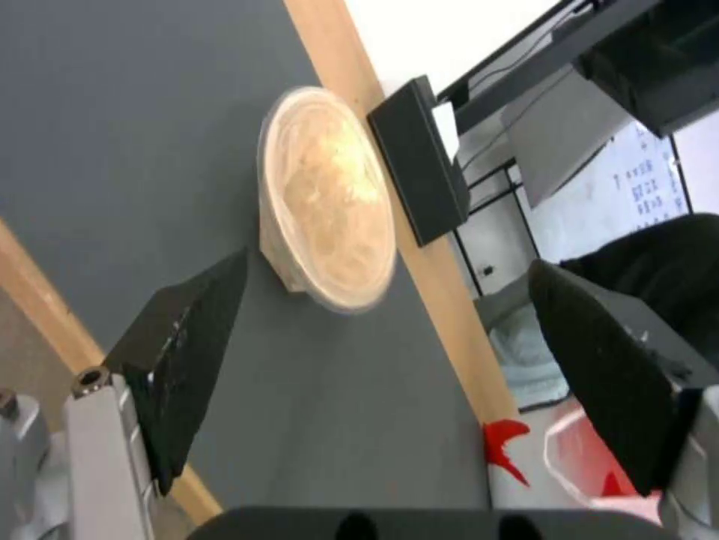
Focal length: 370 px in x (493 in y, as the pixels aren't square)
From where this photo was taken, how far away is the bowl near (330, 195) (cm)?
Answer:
Looks like 38.1 cm.
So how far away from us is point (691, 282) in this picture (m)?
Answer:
Around 1.058 m.
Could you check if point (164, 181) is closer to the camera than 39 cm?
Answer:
Yes.
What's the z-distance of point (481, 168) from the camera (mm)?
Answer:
Looks like 2865 mm.
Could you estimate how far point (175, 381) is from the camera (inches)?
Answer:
The camera is 3.4 in from point (175, 381).
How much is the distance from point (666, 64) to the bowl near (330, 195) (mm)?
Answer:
Looks like 681 mm.
